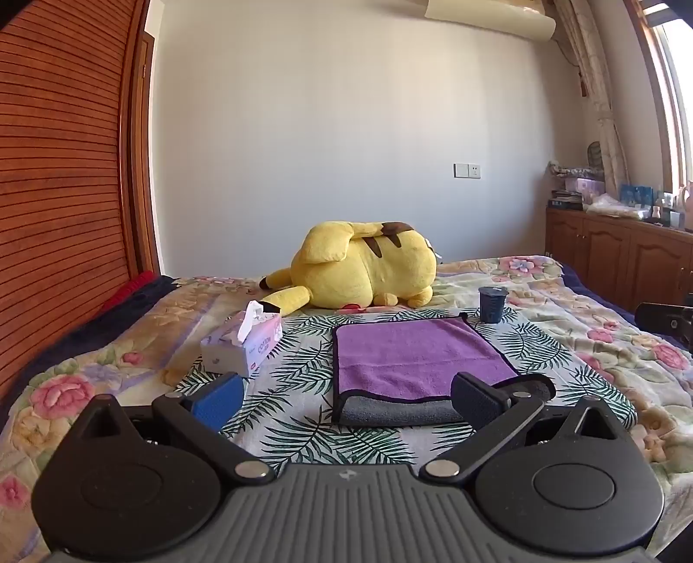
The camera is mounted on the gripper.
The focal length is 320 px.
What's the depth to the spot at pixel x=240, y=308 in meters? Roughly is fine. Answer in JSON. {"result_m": 0.8}
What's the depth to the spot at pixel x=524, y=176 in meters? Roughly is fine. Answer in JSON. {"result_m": 1.6}
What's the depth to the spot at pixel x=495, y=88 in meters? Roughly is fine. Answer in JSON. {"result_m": 1.4}
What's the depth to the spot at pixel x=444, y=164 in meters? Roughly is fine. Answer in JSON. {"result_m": 1.6}
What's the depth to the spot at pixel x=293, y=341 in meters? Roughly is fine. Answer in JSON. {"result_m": 0.6}
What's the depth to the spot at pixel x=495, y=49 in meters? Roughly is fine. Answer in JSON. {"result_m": 1.4}
